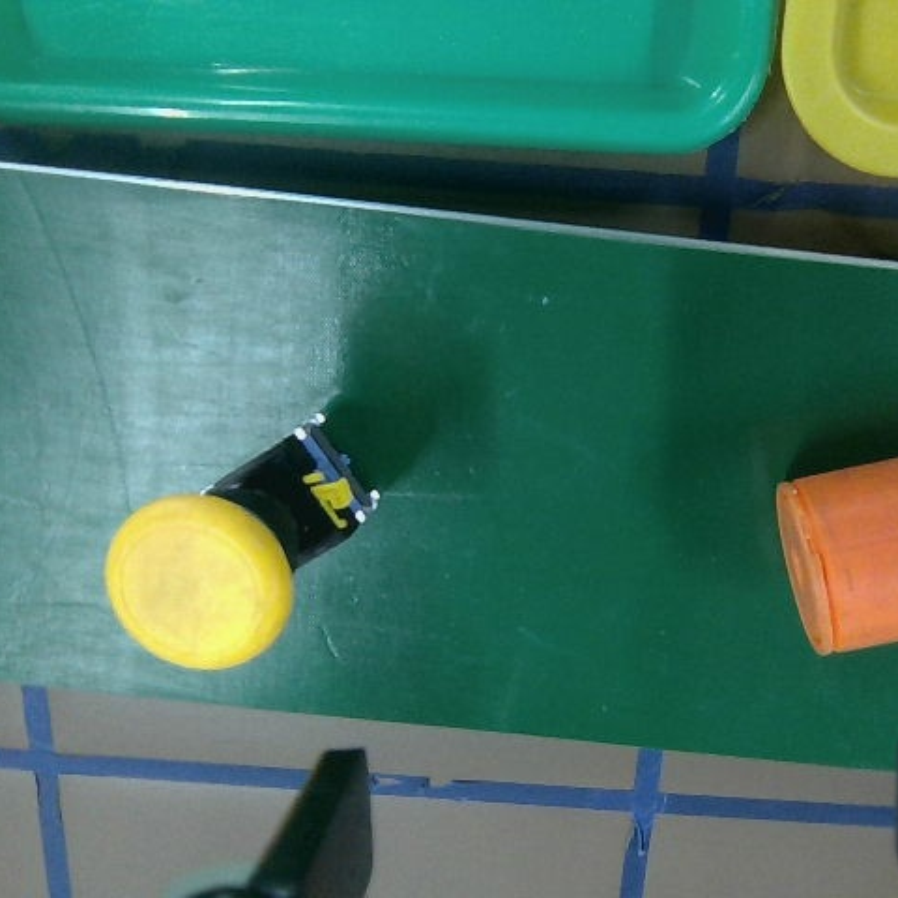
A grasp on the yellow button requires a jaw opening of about 4 centimetres.
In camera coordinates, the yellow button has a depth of 19 centimetres.
